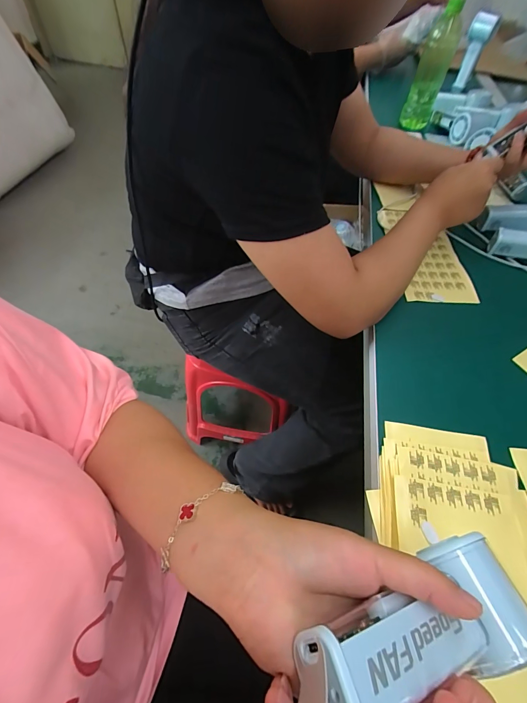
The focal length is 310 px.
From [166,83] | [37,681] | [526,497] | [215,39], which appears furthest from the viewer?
[166,83]

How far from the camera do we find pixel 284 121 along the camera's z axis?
410 millimetres

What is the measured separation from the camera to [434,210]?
415mm

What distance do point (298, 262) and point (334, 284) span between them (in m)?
0.047

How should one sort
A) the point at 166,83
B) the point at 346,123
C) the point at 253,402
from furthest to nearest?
the point at 253,402, the point at 346,123, the point at 166,83

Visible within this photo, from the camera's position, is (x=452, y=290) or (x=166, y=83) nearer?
(x=166, y=83)

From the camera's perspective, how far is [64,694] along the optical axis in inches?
6.77

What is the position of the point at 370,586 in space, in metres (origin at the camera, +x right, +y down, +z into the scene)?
(0.055, 0.121, 0.159)

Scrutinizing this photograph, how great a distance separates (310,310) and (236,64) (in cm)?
24.8

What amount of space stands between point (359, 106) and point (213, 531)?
0.643m

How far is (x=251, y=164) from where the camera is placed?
0.300 meters

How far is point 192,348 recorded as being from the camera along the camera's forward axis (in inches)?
24.90

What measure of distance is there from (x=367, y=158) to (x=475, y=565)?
2.127ft

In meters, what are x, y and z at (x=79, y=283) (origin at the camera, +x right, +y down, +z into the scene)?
(-0.871, -0.320, 1.496)

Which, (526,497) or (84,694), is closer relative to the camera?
(84,694)

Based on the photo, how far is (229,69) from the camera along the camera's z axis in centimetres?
30.6

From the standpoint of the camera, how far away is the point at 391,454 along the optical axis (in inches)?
12.22

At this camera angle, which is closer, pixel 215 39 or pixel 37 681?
pixel 37 681

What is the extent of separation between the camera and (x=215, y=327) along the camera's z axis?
586 mm

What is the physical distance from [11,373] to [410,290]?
17.94 inches

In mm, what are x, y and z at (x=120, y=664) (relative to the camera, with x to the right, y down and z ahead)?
(-119, 261, 259)

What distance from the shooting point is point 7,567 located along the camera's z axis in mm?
155

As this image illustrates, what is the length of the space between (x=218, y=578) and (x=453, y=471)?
248 millimetres
